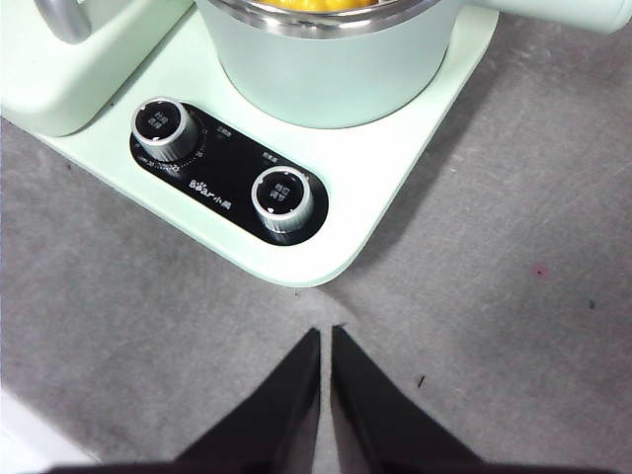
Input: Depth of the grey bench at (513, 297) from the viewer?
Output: 29.6 cm
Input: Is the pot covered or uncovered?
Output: The pot looks uncovered, with its yellow contents visible.
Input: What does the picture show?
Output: A pale green kitchen appliance with two control knobs and a pot holding something yellow sits on a grey surface, with a dark gripper at the bottom edge.
